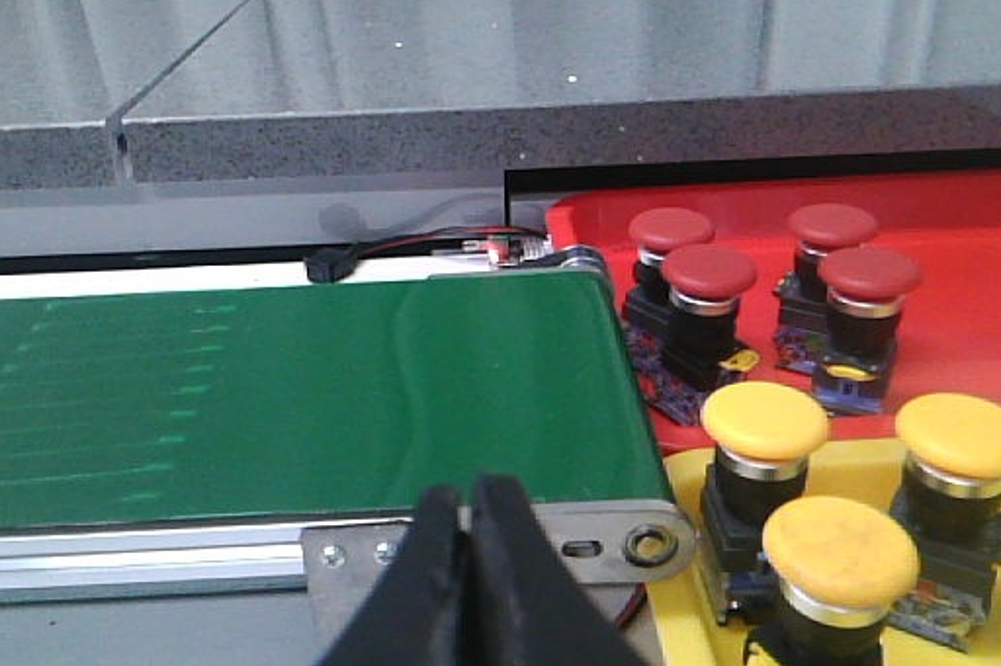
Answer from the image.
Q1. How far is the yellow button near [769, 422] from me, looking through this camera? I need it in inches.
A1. 11.8 inches

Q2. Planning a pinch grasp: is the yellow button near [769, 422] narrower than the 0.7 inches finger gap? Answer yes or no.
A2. no

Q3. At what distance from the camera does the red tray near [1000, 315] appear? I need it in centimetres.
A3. 49.7 centimetres

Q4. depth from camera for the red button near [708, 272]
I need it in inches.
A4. 15.5 inches

